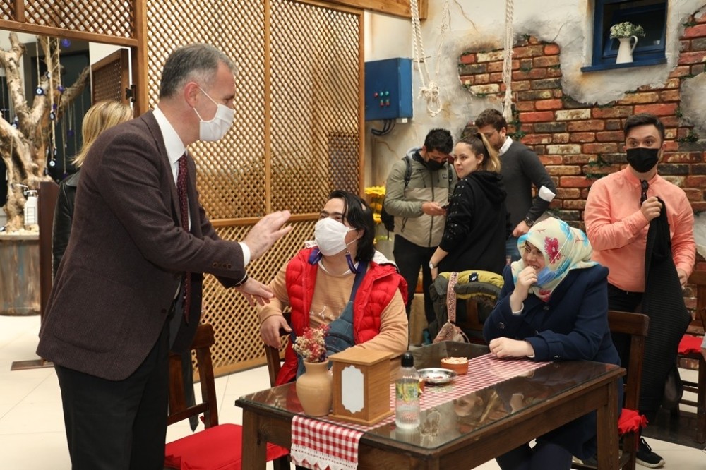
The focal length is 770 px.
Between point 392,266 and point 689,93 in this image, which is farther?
point 689,93

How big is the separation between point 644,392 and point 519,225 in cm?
165

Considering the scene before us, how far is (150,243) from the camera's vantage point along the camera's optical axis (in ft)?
6.19

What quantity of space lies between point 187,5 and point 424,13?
7.41ft

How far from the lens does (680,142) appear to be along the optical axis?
16.7 ft

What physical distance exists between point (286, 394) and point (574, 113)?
160 inches

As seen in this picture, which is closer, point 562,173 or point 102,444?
point 102,444

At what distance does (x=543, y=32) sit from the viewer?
223 inches

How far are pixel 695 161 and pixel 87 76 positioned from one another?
6243 millimetres

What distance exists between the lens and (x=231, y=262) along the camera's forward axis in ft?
6.70

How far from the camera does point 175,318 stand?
2162 mm

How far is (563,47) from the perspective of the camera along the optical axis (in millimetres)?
5590

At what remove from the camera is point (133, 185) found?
188 cm

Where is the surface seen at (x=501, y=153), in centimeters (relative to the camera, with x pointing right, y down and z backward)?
(95, -52, -492)

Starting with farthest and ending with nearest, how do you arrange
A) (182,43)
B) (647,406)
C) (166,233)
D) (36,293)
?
1. (36,293)
2. (182,43)
3. (647,406)
4. (166,233)

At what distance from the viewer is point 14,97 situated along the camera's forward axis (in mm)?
7633

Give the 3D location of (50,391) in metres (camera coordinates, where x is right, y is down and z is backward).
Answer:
(-1.91, 0.99, -4.89)

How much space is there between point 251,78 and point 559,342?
133 inches

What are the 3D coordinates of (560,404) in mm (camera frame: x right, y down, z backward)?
(582, 476, -2164)

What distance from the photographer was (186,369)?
11.9 ft

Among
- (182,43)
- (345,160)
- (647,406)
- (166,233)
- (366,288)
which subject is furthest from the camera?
(345,160)

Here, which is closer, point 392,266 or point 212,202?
point 392,266

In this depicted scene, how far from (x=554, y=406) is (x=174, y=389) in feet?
4.04
